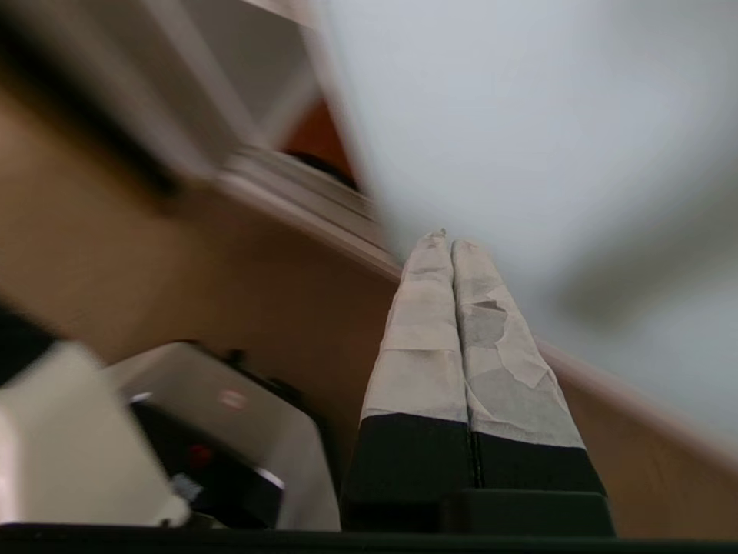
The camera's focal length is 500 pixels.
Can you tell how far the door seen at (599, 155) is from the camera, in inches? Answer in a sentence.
In this image, the depth of the door seen at (599, 155) is roughly 13.2 inches.
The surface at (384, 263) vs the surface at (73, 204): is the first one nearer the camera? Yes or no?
Yes
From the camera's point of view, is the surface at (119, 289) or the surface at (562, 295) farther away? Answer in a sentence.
Seen from the camera, of the surface at (562, 295) and the surface at (119, 289) the further one is the surface at (119, 289).
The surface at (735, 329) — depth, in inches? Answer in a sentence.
The surface at (735, 329) sits 17.0 inches from the camera.
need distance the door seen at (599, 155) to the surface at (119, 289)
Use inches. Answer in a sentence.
The distance from the door seen at (599, 155) to the surface at (119, 289) is 39.1 inches.
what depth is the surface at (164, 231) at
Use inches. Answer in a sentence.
The photo places the surface at (164, 231) at a depth of 42.8 inches.
